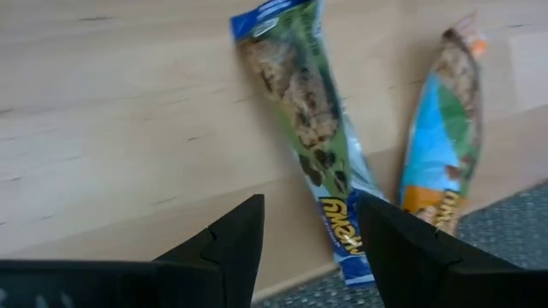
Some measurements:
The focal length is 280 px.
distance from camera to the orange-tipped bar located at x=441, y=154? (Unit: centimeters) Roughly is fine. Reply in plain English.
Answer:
The orange-tipped bar located at x=441, y=154 is at a depth of 13 cm.
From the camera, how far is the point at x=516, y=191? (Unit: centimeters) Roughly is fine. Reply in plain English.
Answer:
The point at x=516, y=191 sits 17 cm from the camera.
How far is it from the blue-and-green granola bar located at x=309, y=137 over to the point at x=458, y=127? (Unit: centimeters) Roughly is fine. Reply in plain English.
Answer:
The blue-and-green granola bar located at x=309, y=137 and the point at x=458, y=127 sit about 8 cm from each other.
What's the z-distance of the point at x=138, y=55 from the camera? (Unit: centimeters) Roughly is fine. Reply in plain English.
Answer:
The point at x=138, y=55 sits 11 cm from the camera.
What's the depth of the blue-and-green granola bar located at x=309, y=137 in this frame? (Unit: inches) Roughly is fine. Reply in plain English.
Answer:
Seen from the camera, the blue-and-green granola bar located at x=309, y=137 lies at a depth of 4 in.
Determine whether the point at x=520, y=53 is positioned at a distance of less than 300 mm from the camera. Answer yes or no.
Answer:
yes
